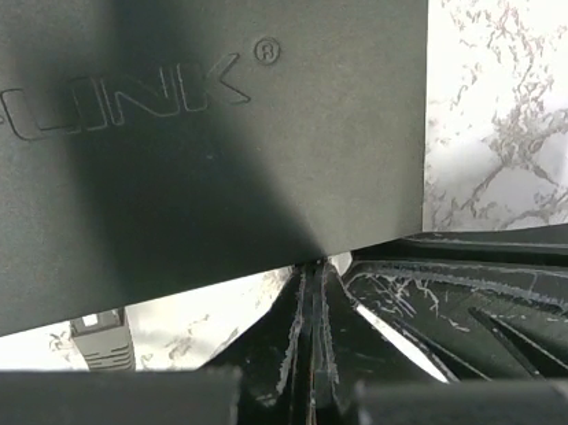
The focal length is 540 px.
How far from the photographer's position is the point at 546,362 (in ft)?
0.451

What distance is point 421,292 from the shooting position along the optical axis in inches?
5.68

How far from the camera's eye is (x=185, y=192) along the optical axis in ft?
0.393

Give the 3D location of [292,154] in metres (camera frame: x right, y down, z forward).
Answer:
(0.002, -0.013, 0.122)

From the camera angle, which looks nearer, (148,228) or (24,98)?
(24,98)

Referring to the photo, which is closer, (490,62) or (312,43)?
(312,43)

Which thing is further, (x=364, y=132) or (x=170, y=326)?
(x=170, y=326)

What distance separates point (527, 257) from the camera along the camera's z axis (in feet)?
0.448

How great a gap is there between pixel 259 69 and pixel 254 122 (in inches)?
0.45

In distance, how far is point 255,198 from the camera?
0.410 feet

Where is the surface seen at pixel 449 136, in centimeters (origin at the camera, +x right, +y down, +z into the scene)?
(5.0, -2.3, 15.9)

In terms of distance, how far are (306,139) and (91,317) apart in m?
0.068

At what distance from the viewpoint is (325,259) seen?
144mm

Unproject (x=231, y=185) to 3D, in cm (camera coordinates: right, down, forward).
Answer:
(-1.2, -0.6, 12.2)

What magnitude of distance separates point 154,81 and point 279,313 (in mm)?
51

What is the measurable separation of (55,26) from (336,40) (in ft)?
0.178

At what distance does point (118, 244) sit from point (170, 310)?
49mm

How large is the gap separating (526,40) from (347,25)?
0.068 meters

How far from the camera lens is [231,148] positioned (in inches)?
4.63

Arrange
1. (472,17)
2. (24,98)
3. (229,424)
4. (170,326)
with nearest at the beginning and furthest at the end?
1. (229,424)
2. (24,98)
3. (472,17)
4. (170,326)

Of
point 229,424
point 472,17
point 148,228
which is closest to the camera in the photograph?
point 229,424

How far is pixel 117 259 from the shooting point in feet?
0.404

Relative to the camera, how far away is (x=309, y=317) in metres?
0.104
